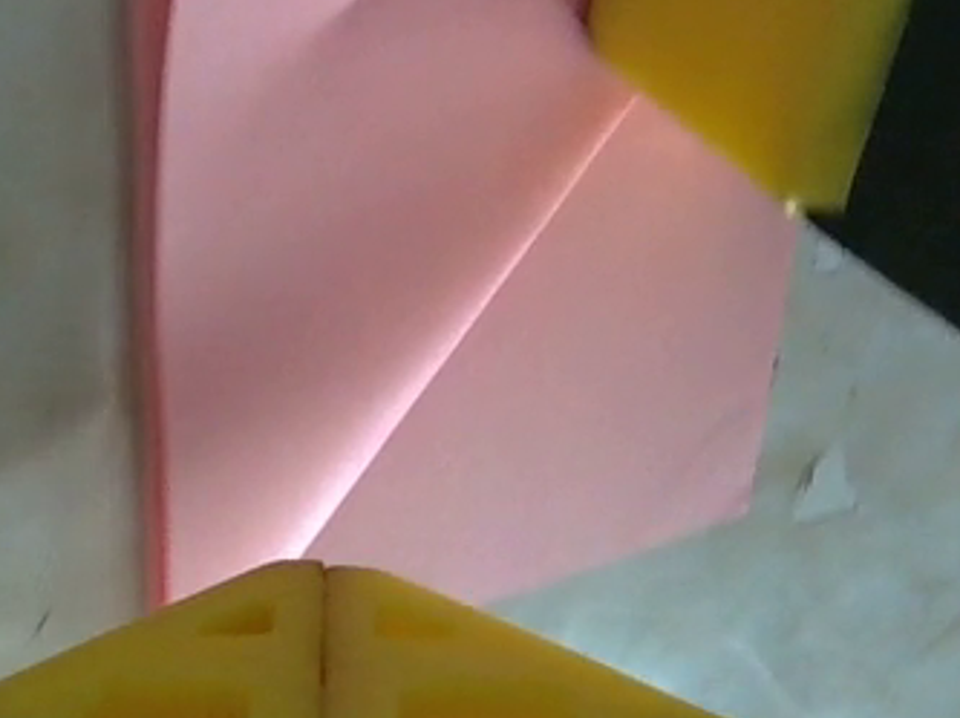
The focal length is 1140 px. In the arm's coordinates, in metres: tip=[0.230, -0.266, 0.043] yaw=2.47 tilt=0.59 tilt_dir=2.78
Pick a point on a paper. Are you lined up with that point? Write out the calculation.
Paper: at (465, 304)
Where the gripper would land: (175, 475)
Gap right in the picture ≈ 0.037 m
Gap up in the picture ≈ 0.011 m
Picture right, in the arm's axes = (cos(yaw), sin(yaw)) = (cos(2.47), sin(2.47)) = (-0.783, 0.622)
Picture up, in the arm's axes = (-sin(yaw), cos(yaw)) = (-0.622, -0.783)
Move = gap right × picture right + gap up × picture up = 0.037 × (-0.783, 0.622) + 0.011 × (-0.622, -0.783) = (-0.036, 0.014) m
New position = tip + move = (0.230, -0.266) + (-0.036, 0.014) = (0.194, -0.252) m
Length of the move = √((-0.036)² + 0.014²) = 0.039 m
Lined up (within 0.02 m)? 0.039 ≥ 0.02, so no
